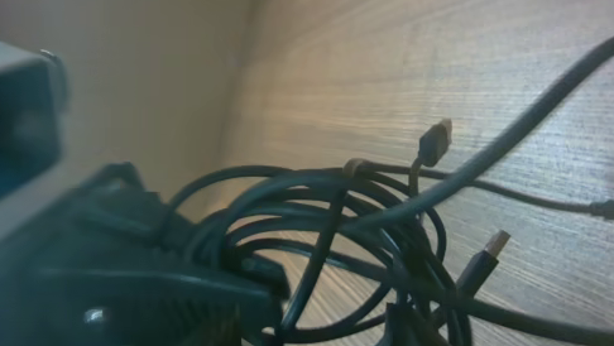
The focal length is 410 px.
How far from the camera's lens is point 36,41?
2.500ft

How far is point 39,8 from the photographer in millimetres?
754

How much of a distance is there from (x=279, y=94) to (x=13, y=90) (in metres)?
0.515

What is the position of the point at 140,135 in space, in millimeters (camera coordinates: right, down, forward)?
(-342, -77, 853)

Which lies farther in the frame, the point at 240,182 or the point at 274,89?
the point at 240,182

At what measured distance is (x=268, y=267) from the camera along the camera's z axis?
0.141 metres

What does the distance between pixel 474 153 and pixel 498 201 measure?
0.125 feet

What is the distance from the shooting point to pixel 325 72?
0.496 metres

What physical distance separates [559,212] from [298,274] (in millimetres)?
297

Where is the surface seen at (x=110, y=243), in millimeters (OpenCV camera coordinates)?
(-68, 24, 143)

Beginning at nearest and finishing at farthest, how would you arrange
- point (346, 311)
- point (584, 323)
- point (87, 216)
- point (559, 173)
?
point (87, 216) < point (584, 323) < point (559, 173) < point (346, 311)

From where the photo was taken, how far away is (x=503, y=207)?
23.6cm

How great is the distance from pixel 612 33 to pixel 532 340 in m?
0.160

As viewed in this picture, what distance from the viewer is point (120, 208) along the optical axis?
0.155m

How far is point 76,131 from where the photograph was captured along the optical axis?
0.809 meters

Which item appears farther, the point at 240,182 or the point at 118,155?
the point at 118,155

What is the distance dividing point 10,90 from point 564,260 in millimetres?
240

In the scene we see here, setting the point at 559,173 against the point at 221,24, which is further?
the point at 221,24

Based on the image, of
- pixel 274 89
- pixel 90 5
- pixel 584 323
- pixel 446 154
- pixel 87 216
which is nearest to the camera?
pixel 87 216

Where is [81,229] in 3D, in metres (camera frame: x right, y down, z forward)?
(-0.080, 0.020, 0.147)

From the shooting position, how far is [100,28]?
793mm

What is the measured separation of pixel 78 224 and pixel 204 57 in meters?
0.778

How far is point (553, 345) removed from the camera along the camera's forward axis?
0.195 meters
